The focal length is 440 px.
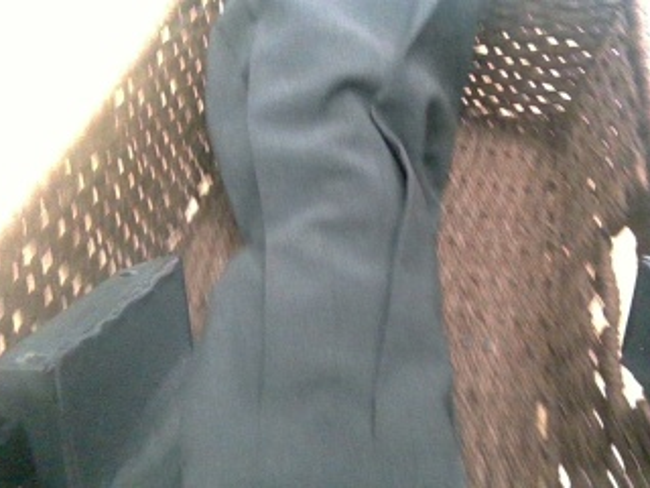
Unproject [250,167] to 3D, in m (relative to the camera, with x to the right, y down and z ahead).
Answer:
(-0.040, -0.042, 0.247)

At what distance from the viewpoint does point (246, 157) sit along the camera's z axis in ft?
0.815

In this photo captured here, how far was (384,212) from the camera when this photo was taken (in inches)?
8.87

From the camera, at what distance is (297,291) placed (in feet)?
0.694

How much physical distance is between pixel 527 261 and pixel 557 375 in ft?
0.244

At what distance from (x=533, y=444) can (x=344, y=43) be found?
236 millimetres

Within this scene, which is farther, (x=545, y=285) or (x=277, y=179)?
(x=545, y=285)

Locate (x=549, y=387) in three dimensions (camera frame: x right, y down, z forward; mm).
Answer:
(127, 81, 238)

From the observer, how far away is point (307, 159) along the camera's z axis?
22.5 centimetres

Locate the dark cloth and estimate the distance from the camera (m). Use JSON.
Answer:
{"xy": [332, 265], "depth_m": 0.215}

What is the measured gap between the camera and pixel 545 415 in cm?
23.1

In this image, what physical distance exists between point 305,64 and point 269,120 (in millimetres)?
37

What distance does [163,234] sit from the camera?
306 mm

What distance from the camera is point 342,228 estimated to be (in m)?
0.220

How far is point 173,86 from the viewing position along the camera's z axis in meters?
0.281

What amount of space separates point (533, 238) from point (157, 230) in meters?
0.250
